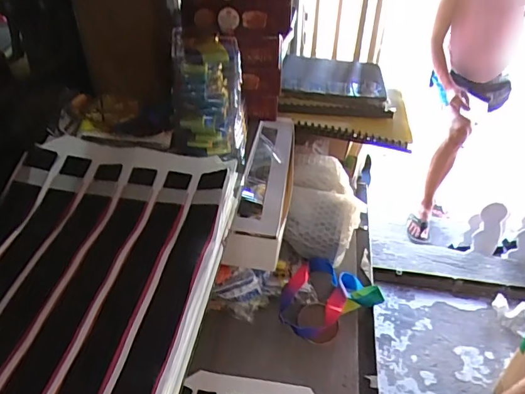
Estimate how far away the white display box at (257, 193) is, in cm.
73.6
